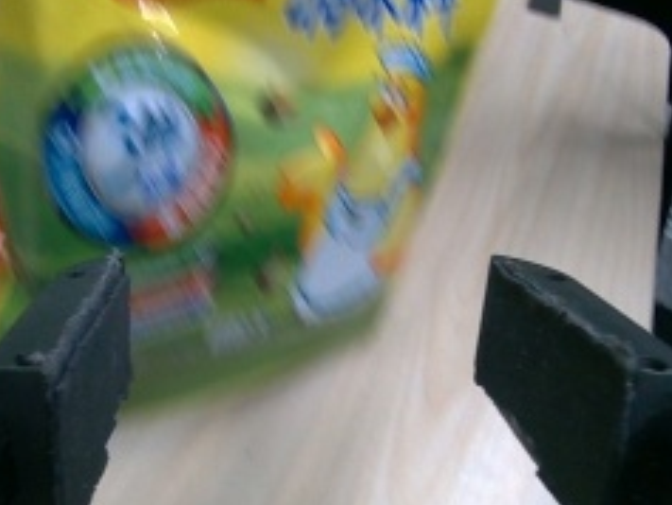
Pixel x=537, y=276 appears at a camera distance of 9.5cm.
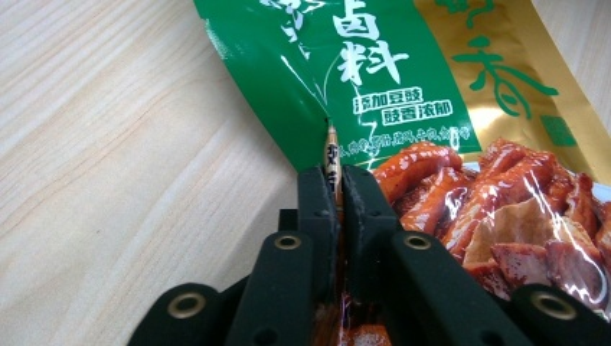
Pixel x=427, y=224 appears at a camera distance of 10.4cm.
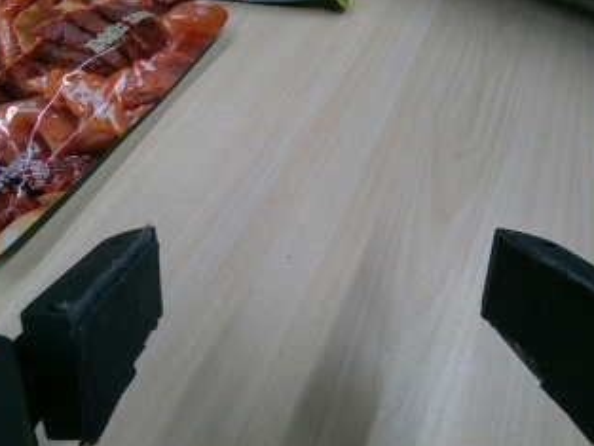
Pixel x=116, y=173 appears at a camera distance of 15.7cm.
